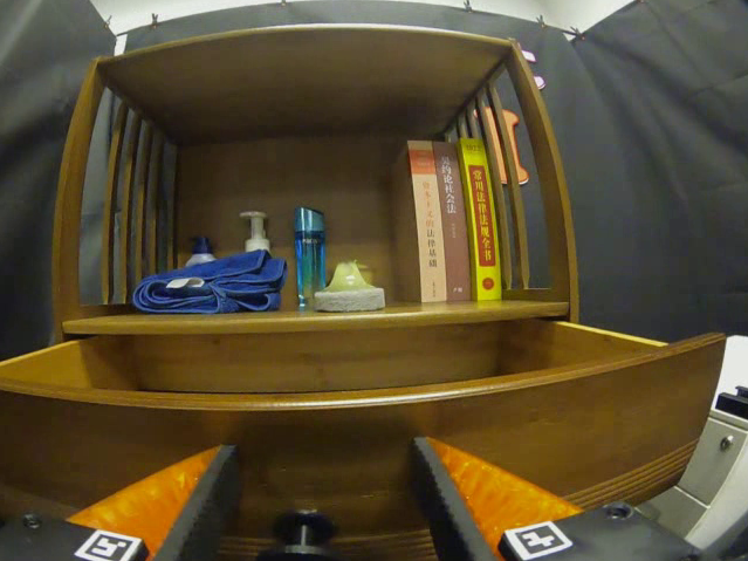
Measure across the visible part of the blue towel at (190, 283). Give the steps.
Physical span ≈ 19.8 cm
Edges: (137, 286), (284, 279)
Span in the image = sqrt((284 - 137)^2 + (286 - 279)^2) = 147 px
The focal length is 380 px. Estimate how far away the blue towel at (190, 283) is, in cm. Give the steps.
Depth = focal length * physical span / span in the image = 380 * 19.8 / 147 = 51.2 cm
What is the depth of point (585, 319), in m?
1.143
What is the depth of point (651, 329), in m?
1.111
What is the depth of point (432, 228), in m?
0.549
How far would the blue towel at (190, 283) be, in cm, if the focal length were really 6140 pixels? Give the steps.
Depth = focal length * physical span / span in the image = 6140 * 19.8 / 147 = 827.0 cm
